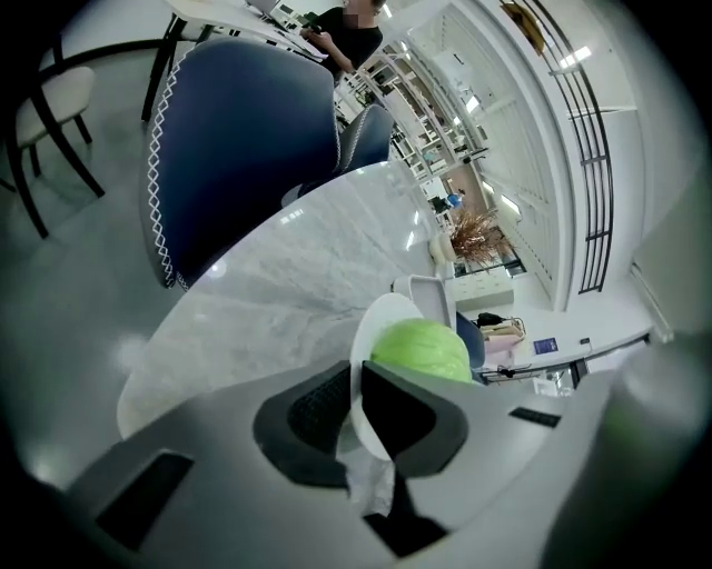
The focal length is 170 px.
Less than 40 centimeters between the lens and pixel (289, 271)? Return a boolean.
True
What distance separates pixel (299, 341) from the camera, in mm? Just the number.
143
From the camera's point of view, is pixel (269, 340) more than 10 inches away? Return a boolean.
False
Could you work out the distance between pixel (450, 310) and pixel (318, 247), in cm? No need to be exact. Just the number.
60
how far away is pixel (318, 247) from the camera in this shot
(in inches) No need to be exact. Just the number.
7
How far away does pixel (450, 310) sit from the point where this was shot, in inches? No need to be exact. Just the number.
24
